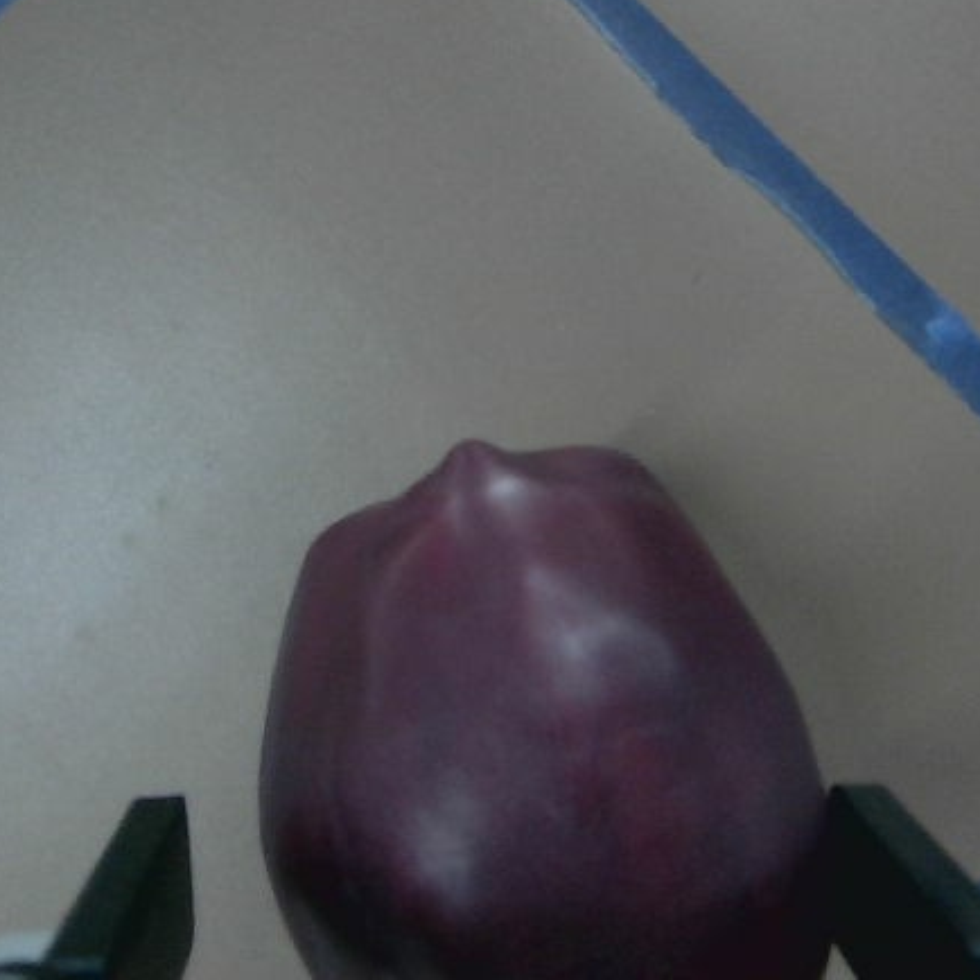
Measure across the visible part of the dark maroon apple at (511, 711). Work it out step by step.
Actual size: about 7.5 cm
Edge pixels: (269, 711), (798, 711)
Apparent size = 798 - 269 = 529 px
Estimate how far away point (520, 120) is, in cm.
18.9
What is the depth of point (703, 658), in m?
0.135
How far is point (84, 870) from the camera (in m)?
0.191
